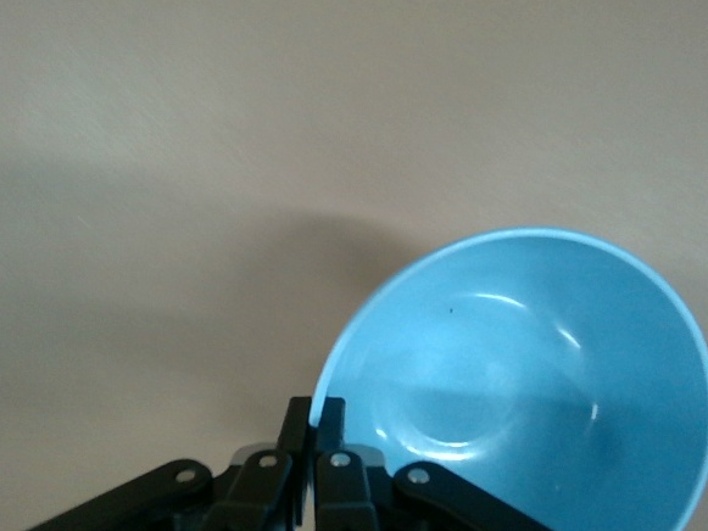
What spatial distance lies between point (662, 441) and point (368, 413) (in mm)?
101

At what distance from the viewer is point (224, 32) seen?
0.237 meters

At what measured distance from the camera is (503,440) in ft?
0.629

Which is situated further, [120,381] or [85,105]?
[120,381]

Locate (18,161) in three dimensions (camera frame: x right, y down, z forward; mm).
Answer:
(-174, -54, 240)

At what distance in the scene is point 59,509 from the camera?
10.52 inches

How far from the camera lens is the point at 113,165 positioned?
243mm

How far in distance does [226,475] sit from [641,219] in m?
0.250

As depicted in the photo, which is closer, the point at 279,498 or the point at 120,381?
the point at 279,498

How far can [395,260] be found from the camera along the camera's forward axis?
0.257 metres

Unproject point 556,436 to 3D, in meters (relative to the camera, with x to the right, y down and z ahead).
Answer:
(0.079, 0.067, 0.186)

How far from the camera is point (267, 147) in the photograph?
24.6cm

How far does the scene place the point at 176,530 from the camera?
0.346 feet

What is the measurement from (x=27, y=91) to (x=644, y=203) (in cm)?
33.1

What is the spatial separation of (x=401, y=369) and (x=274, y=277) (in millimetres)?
98

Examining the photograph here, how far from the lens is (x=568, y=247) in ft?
0.513

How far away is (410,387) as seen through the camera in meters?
0.189

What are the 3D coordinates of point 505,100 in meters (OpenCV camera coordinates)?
(0.079, -0.087, 0.248)

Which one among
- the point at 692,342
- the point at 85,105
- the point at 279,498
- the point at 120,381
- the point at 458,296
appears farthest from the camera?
the point at 120,381

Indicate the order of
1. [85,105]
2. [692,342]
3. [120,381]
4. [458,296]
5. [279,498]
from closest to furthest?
[279,498] < [692,342] < [458,296] < [85,105] < [120,381]

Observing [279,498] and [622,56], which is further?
[622,56]

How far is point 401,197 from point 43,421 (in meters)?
0.236

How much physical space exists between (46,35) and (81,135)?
0.051 metres
